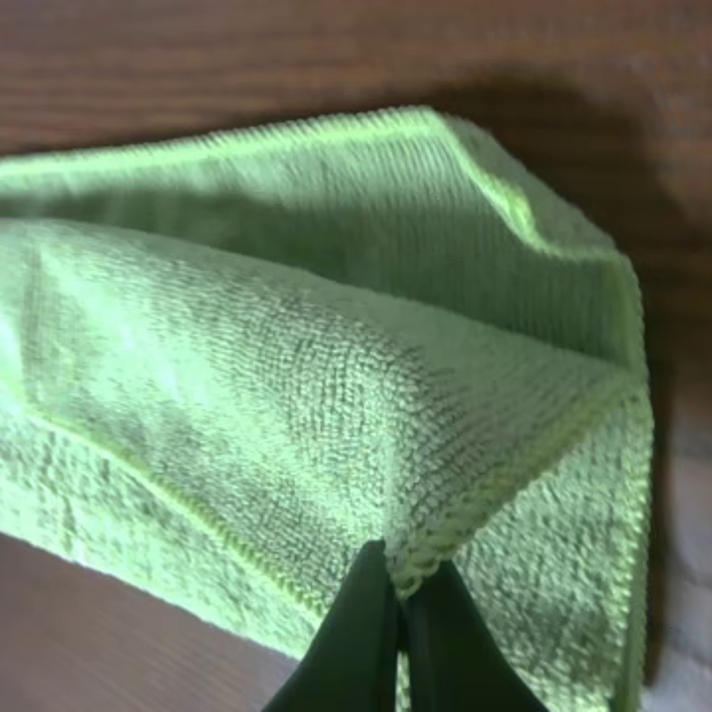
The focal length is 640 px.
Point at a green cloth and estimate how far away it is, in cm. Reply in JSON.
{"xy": [238, 349], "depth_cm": 14.1}
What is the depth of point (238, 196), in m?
0.161
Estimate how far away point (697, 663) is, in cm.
12.2
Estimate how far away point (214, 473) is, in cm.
16.3
